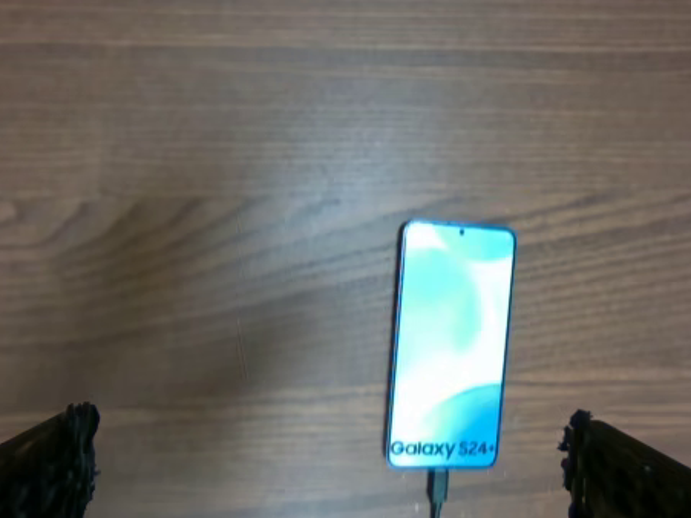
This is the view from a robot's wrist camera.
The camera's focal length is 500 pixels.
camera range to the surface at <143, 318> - 29.3 cm
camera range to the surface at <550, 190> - 33.3 cm
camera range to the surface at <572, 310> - 34.0 cm
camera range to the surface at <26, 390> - 28.3 cm
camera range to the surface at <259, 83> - 29.9 cm
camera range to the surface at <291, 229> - 30.6 cm
